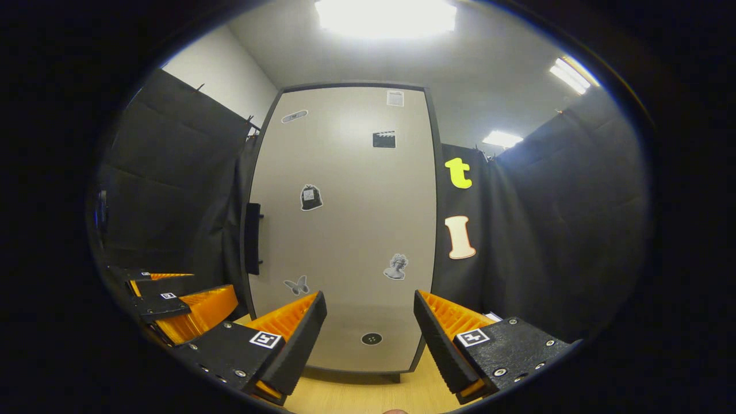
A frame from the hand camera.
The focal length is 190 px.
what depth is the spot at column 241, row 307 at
The range from the camera to the spot at column 241, row 307 is 0.64 m.
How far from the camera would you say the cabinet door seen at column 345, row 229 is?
The cabinet door seen at column 345, row 229 appears at a camera distance of 0.30 m.
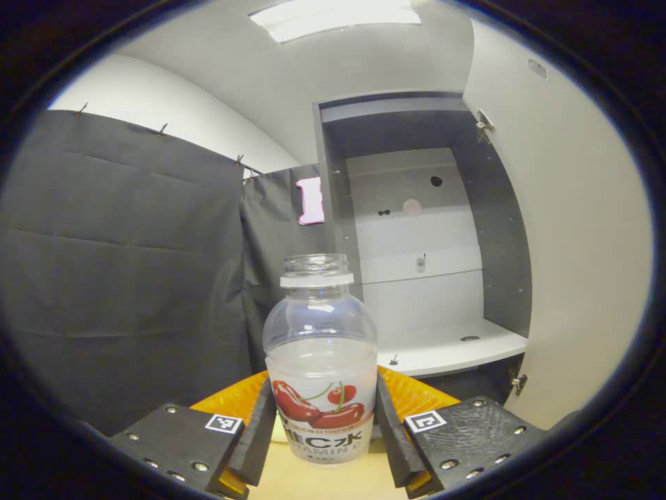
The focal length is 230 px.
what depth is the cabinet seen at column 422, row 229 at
The range from the camera to the cabinet seen at column 422, row 229 is 0.60 m.
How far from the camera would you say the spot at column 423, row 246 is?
The spot at column 423, row 246 appears at a camera distance of 0.60 m.
